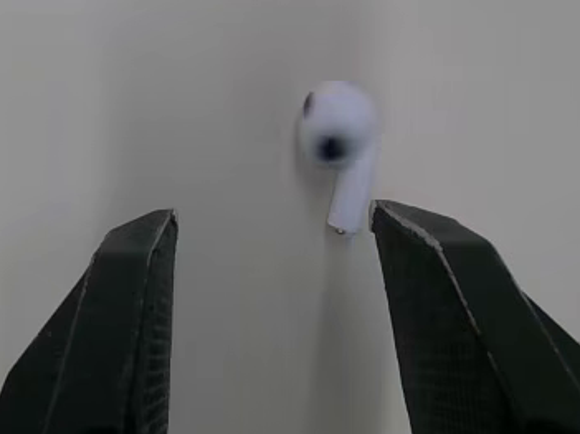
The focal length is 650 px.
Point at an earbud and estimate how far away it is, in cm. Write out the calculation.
Position in the image: (339, 119)
Edge pixels: (337, 81), (337, 231)
Size in pixels = 231 - 81 = 150 px
True size ≈ 2.7 cm
Depth = focal length × true size / size in pixels = 650 × 2.7 / 150 = 11.7 cm
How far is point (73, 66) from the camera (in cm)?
11.7
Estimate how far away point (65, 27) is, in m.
0.116
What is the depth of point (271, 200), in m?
0.116
